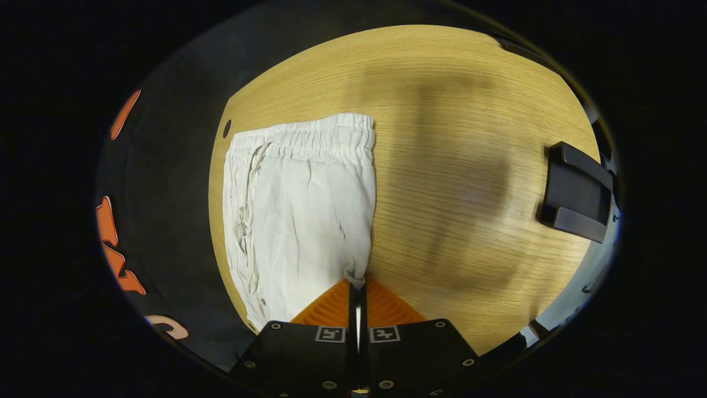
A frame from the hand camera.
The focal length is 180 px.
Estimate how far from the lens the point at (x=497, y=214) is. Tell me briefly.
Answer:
Somewhere near 3.6 inches.
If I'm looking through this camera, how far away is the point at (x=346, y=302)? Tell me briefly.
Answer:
About 3.9 inches.
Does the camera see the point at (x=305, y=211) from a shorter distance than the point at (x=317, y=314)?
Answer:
Nope
